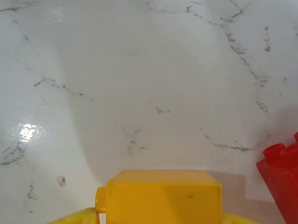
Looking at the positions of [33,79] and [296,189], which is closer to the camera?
[296,189]

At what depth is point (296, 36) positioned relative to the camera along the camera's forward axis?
0.393ft

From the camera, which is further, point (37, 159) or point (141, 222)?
point (37, 159)

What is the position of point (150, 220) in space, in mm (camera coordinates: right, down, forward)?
(0, 35, 78)

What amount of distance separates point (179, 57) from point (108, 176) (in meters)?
0.066

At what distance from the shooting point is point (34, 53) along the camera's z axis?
0.124 m

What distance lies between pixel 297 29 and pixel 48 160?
135 mm

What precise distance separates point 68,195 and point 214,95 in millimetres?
83

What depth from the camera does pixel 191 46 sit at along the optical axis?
0.121 metres

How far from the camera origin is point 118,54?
0.122 metres

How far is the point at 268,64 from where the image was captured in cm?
11.9

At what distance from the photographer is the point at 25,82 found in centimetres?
12.2

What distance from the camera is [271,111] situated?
116mm

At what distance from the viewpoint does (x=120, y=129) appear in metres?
0.118

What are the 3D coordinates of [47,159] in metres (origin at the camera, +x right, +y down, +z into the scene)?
(-0.047, 0.022, 0.117)

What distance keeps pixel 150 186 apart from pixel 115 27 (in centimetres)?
8.0

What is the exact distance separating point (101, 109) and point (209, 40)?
0.202 ft

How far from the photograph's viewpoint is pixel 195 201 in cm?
7.8

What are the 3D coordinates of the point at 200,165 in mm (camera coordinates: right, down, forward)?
(24, 25, 114)

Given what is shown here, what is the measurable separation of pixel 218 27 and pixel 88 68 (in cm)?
6.5
